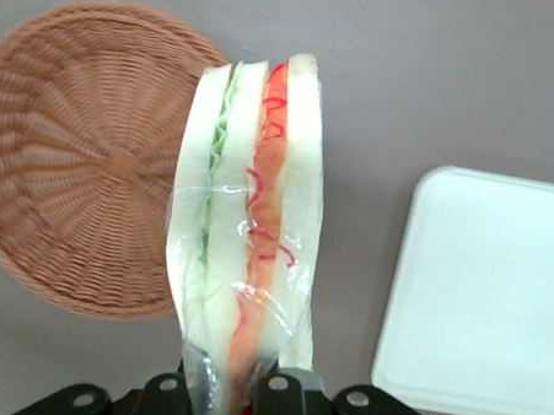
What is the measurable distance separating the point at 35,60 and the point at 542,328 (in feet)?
1.886

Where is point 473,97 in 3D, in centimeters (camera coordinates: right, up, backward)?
(19.0, 10.7, -45.8)

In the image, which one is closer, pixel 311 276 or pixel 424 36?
pixel 311 276

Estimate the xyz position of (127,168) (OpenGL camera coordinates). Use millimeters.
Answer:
(-148, 38, -469)

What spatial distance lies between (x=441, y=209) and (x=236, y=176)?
0.371 m

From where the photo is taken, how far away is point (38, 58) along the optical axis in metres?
0.429

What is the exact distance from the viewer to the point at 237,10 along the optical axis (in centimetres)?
44.5

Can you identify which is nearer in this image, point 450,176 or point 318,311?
point 450,176

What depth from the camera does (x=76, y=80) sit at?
0.453 metres

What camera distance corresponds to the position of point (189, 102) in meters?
0.450

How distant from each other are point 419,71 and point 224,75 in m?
0.318

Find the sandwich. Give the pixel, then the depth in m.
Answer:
(245, 260), 0.144 m

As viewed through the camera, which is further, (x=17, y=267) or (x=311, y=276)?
(x=17, y=267)

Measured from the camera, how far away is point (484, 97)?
1.503 feet

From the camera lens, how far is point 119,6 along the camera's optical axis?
0.392 metres

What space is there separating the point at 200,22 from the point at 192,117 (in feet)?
1.009

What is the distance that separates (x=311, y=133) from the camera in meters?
0.168

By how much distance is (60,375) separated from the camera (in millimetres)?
544
